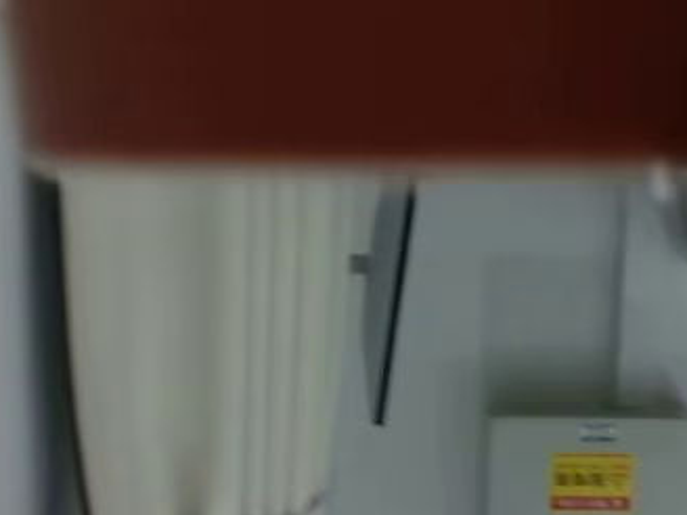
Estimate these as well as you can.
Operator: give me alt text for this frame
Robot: Blurry view of a pale room with cream curtain-like folds, a thin dark-edged panel and a grey box, under a dark red band.
Operator: How far is the spot at (x=478, y=426) from where the picture was taken?
Robot: 2.91 m
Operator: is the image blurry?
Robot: Yes, the whole frame is pretty soft and out of focus.
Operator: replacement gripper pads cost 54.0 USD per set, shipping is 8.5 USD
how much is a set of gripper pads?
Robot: 54.0 USD per set
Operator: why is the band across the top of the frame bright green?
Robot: It isn't green, the band across the top is dark reddish-brown.
Operator: Compute the depth of the yellow label at (x=591, y=482) in camera coordinates.
Robot: 2.84 m
Operator: The yellow label at (x=591, y=482) from the spot at (x=470, y=413), distance?
Robot: 0.32 m
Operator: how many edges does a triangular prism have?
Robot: A triangular prism has 9 edges.
